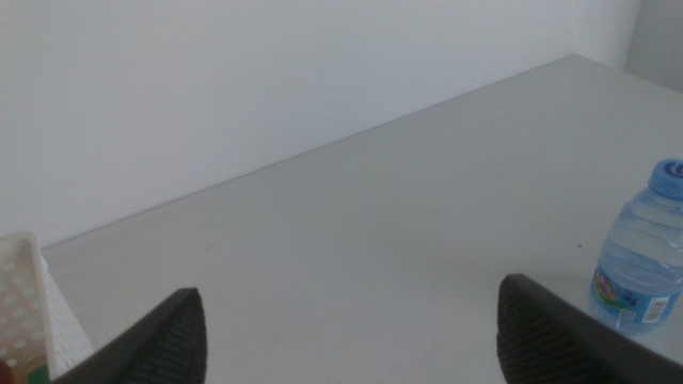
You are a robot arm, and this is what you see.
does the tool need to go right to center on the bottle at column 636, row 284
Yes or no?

Yes

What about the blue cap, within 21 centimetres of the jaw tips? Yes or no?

No

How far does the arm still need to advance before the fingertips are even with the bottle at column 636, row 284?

23.2 centimetres

